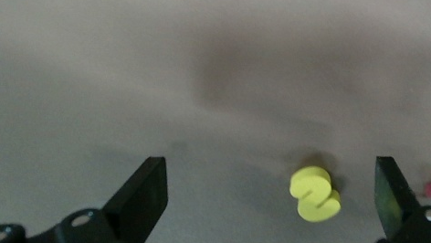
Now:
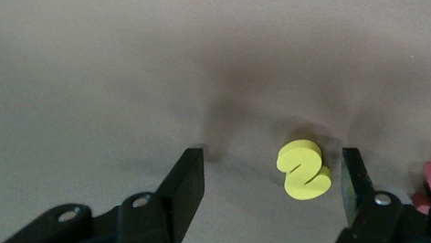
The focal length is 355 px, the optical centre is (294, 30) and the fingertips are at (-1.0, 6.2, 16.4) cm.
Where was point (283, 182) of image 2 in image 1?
[295, 206]
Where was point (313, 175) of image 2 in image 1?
[324, 199]
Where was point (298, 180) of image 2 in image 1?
[310, 204]
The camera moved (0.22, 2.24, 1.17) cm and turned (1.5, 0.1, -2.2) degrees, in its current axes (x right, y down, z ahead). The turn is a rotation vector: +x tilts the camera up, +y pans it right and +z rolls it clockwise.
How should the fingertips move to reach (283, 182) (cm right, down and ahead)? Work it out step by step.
Same point in image 1: (295, 206)
Lens distortion: small
With the camera's turn undone = (295, 206) rotated by (-1.5, -0.1, 2.2) degrees = (287, 218)
Disparity in y = 218 - 182 = 36 px
Pixels from centre = 218 - 30 = 188 px
Depth = (focal length · move down - pixels from centre · move ahead) / disparity = (355 · 2.24 - 188 · 1.17) / 36 = (795.2 - 219.96) / 36 = 575.24 / 36 = 16.0 cm
Right of the camera = (x - centre x) · depth / focal length = (283 - 294) · 16.0 / 355 = -0.5 cm
Down from the camera = (y - centre y) · depth / focal length = (182 - 30) · 16.0 / 355 = 6.9 cm
From the fingertips = (right, down, depth) - fingertips = (-0.5, 6.9, 16.0) - (-1.0, 6.2, 16.4) = (0.5, 0.7, -0.4) cm
Between the fingers? yes
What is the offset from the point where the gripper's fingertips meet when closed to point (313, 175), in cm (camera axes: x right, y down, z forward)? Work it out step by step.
Same point in image 1: (324, 199)
Lens distortion: small
With the camera's turn undone = (324, 199) rotated by (-1.5, -0.1, 2.2) degrees = (317, 212)
Disparity in y = 212 - 175 = 37 px
Pixels from centre = 212 - 30 = 182 px
Depth = (focal length · move down - pixels from centre · move ahead) / disparity = (355 · 2.24 - 182 · 1.17) / 37 = (795.2 - 212.94) / 37 = 582.26 / 37 = 15.7 cm
Right of the camera = (x - centre x) · depth / focal length = (313 - 294) · 15.7 / 355 = 0.8 cm
Down from the camera = (y - centre y) · depth / focal length = (175 - 30) · 15.7 / 355 = 6.4 cm
From the fingertips = (right, down, depth) - fingertips = (0.8, 6.4, 15.7) - (-1.0, 6.2, 16.4) = (1.8, 0.2, -0.7) cm
Between the fingers? yes
